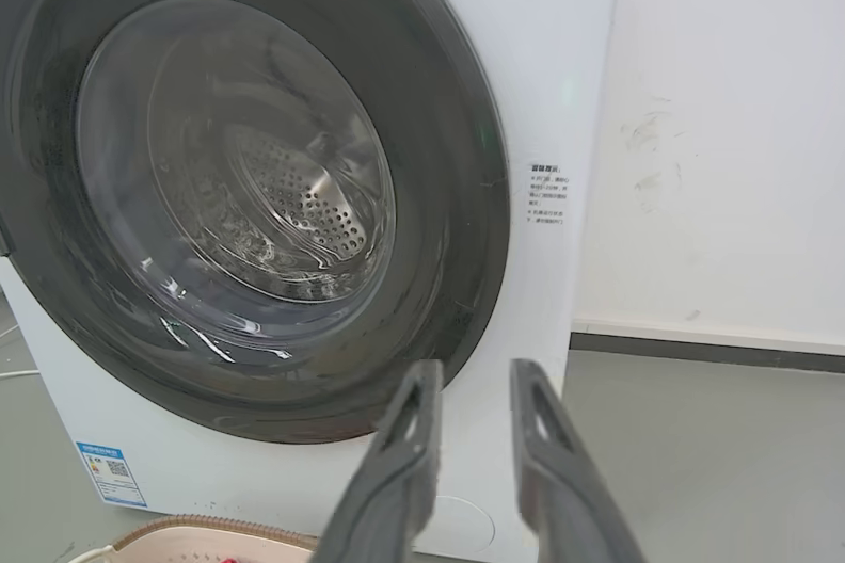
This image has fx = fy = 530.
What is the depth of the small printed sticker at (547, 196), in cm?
40.6
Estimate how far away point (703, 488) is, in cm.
83.1
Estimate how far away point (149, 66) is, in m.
0.448
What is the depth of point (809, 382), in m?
1.077
